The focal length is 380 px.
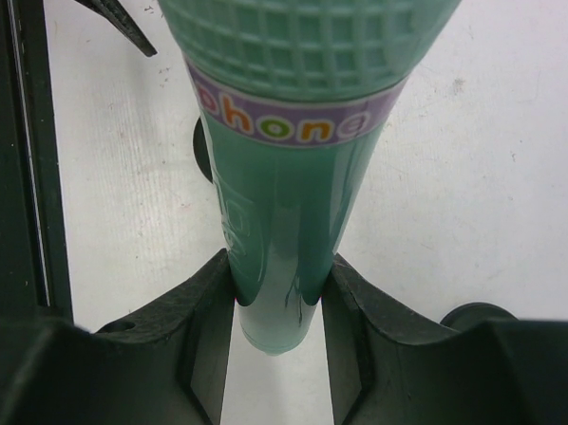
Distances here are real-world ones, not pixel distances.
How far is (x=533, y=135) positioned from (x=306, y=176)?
1.506 ft

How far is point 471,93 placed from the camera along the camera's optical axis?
418 millimetres

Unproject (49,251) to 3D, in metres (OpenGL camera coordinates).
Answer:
(-0.241, -0.040, -0.382)

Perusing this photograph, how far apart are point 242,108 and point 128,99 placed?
386mm

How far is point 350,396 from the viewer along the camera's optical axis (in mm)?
85

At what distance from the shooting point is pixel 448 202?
0.409 m

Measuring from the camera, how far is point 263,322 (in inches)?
5.30

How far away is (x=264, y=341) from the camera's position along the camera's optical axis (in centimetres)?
15.2

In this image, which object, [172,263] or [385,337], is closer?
[385,337]

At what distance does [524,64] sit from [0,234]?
1.961 ft

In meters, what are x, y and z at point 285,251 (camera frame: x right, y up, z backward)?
(0.000, -0.009, -0.088)

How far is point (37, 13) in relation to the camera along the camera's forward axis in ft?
1.287

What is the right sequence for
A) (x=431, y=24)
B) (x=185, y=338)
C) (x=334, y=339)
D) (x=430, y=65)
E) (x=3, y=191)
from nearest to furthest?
(x=431, y=24), (x=185, y=338), (x=334, y=339), (x=3, y=191), (x=430, y=65)

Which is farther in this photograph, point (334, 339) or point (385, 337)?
point (334, 339)

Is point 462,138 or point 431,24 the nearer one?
point 431,24

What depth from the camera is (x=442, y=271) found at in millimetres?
404

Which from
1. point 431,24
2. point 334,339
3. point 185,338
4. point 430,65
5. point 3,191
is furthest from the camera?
point 430,65

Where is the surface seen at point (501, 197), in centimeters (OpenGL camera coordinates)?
(24.4, 1.7, -41.4)

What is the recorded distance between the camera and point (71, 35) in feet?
1.286

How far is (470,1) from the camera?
42.4 centimetres

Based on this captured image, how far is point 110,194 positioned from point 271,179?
0.365m

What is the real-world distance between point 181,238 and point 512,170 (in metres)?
0.372

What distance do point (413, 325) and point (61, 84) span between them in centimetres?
43.6
